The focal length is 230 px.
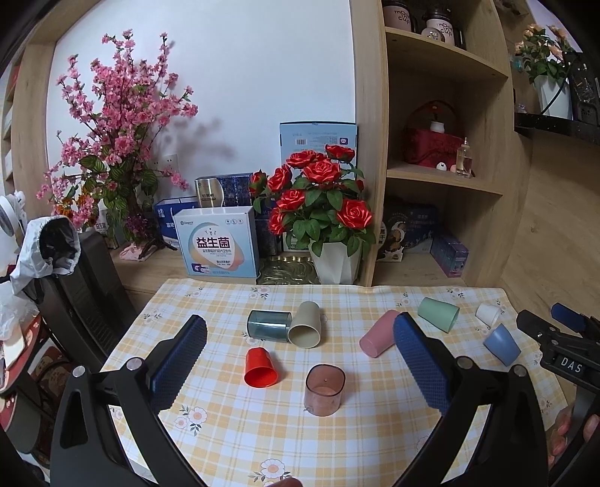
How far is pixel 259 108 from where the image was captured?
2.565ft

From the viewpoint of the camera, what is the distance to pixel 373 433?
296 mm

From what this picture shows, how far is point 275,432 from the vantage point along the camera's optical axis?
312 mm

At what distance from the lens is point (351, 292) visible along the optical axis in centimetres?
66.2

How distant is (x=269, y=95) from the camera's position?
753 millimetres

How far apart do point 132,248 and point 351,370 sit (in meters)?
1.131

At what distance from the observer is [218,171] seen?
0.915 meters

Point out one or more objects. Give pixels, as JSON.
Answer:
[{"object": "beige cup", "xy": [305, 330]}, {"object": "translucent pink plastic cup", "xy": [324, 390]}]

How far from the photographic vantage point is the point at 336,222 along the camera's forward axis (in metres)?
0.531

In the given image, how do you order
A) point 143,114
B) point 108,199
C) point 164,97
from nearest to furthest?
point 143,114 → point 164,97 → point 108,199

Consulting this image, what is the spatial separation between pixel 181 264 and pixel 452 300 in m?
1.015

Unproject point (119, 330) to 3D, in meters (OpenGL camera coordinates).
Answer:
(-0.712, -0.324, -0.664)

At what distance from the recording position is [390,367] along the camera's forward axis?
1.398 ft

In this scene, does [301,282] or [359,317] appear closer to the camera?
[359,317]

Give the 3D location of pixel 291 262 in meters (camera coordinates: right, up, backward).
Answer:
(-0.028, -0.051, -0.879)

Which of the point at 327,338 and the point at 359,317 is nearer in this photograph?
the point at 327,338

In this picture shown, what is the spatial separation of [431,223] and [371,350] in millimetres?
648

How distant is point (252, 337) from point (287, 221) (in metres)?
0.291
